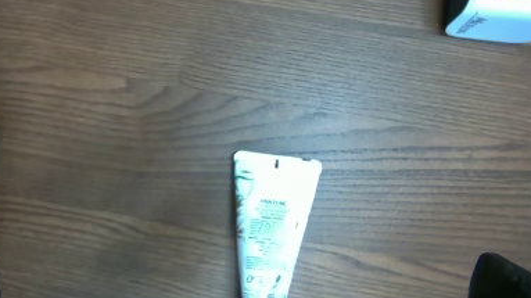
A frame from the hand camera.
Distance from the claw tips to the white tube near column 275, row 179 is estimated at 30.1 centimetres.
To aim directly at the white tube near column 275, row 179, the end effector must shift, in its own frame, down.
